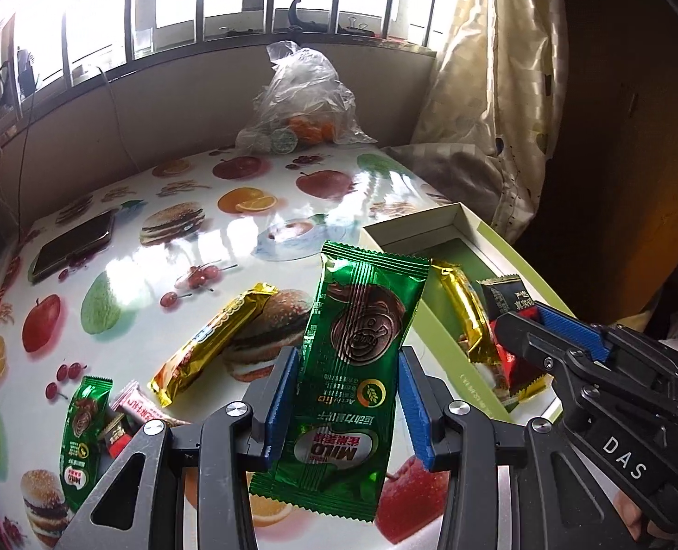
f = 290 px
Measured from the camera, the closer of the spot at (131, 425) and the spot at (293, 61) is the spot at (131, 425).
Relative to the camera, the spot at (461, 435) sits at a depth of 7 cm.
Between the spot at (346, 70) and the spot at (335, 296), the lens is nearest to the spot at (335, 296).
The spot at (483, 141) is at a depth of 60 cm.
